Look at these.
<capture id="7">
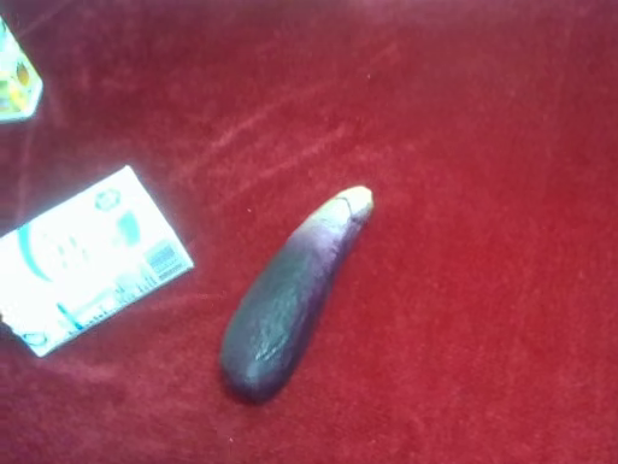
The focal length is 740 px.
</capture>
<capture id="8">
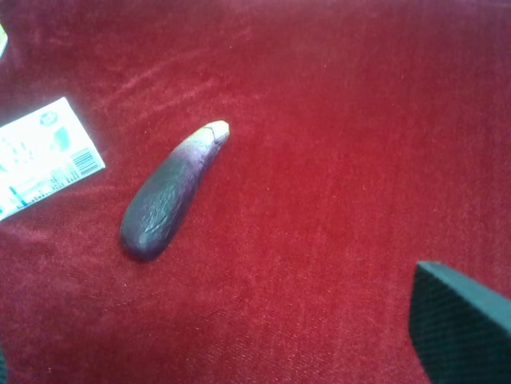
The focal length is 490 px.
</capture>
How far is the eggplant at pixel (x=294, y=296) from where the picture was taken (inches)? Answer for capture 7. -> 15.9 in
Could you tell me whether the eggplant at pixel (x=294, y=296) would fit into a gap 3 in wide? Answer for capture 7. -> Yes
